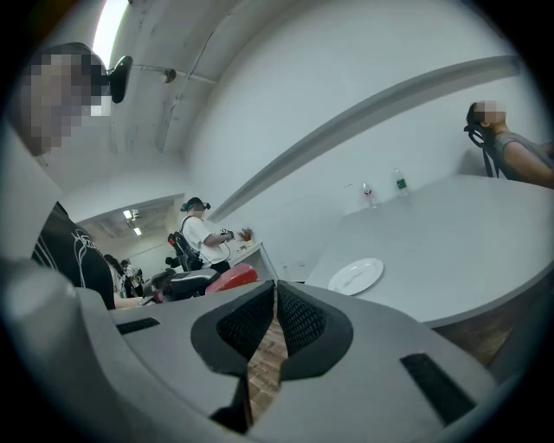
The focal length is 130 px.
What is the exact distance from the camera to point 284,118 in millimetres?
960

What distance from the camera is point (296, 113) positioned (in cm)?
89.2

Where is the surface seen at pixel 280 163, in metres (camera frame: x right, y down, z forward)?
(0.038, -0.560, 1.243)

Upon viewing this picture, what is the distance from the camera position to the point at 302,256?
1.479 metres

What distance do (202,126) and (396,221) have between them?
2.499 meters

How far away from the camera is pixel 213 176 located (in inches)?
69.21

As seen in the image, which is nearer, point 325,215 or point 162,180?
point 325,215

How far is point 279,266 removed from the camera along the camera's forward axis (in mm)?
1757

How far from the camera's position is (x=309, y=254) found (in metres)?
1.417

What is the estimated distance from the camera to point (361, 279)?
0.965ft

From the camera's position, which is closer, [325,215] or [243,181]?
[325,215]

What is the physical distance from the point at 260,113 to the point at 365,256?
1.404 metres

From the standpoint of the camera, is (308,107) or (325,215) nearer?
(308,107)

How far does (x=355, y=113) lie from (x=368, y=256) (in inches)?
40.93

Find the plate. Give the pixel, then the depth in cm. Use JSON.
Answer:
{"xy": [355, 275], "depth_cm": 32.4}

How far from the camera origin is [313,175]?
1118 mm

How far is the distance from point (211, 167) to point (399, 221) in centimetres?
209.8

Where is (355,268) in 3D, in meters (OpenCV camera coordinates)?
(0.237, 0.150, 0.350)
